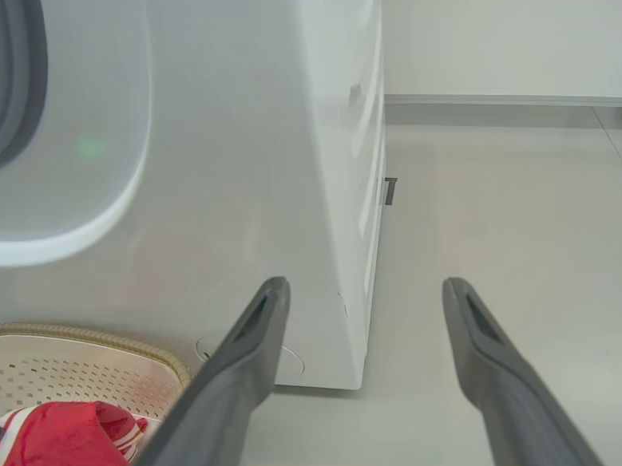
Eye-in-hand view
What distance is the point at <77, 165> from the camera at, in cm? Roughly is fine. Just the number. 26
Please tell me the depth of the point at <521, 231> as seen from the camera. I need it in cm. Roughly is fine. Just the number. 55
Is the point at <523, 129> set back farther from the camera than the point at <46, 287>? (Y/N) Y.
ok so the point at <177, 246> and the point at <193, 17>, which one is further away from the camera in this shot point at <177, 246>
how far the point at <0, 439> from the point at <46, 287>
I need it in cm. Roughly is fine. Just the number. 11
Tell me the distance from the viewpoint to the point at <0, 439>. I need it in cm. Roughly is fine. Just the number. 29
